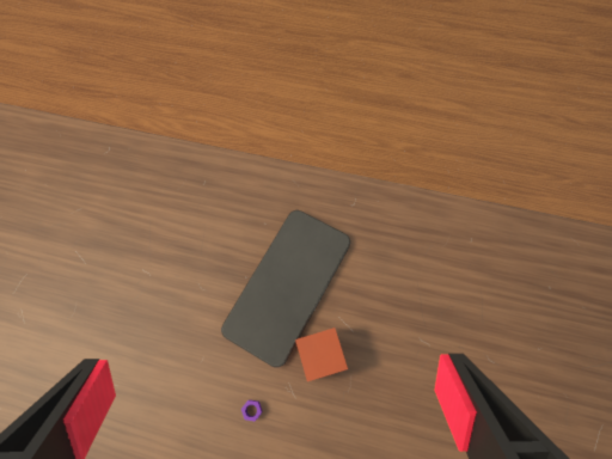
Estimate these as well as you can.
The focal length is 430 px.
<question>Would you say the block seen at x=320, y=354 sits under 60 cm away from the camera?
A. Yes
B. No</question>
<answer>A</answer>
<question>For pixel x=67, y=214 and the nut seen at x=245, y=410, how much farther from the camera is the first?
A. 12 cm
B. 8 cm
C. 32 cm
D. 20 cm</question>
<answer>B</answer>
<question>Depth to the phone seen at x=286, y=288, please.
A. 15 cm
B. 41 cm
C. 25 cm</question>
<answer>B</answer>
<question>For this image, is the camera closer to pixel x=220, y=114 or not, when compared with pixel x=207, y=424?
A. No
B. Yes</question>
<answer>A</answer>
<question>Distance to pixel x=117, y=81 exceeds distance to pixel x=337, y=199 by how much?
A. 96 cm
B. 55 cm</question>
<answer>A</answer>
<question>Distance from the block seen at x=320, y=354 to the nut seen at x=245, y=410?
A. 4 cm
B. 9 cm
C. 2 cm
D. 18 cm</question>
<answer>B</answer>
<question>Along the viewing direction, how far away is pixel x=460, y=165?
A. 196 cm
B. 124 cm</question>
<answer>B</answer>
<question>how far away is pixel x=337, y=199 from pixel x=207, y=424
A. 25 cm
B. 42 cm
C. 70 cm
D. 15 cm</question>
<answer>A</answer>
